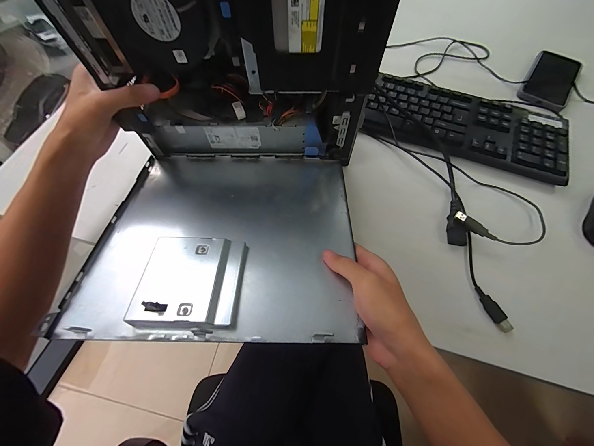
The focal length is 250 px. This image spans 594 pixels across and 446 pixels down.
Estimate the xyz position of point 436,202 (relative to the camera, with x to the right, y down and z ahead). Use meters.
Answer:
(0.210, -0.031, 0.376)

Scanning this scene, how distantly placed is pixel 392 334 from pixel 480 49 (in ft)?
2.117

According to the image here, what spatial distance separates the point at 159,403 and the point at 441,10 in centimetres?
144.4

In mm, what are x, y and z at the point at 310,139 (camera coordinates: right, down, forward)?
(21, -125, 377)

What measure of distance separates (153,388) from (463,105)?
1.260 m

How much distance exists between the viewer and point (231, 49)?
0.311 m

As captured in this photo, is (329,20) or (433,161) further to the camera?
(433,161)

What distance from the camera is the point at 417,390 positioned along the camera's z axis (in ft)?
0.719

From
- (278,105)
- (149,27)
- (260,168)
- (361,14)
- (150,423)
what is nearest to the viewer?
(361,14)

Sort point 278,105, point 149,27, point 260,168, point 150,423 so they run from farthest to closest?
point 150,423 → point 260,168 → point 278,105 → point 149,27

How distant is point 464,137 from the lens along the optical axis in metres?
0.409

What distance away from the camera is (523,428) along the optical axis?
907 millimetres

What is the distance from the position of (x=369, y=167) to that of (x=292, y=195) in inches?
5.74

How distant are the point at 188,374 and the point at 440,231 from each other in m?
1.011

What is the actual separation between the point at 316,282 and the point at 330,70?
0.231 m

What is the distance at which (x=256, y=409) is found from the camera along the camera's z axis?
424 millimetres

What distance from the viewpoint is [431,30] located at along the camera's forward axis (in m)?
0.593

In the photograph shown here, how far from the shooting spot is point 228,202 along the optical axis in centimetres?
34.4

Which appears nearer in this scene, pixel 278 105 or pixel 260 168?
pixel 278 105

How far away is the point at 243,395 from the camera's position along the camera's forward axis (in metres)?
0.437

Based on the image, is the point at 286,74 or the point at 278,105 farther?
the point at 278,105

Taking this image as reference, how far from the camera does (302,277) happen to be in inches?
11.05

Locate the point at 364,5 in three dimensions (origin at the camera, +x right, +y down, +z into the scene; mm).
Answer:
(59, -188, 218)
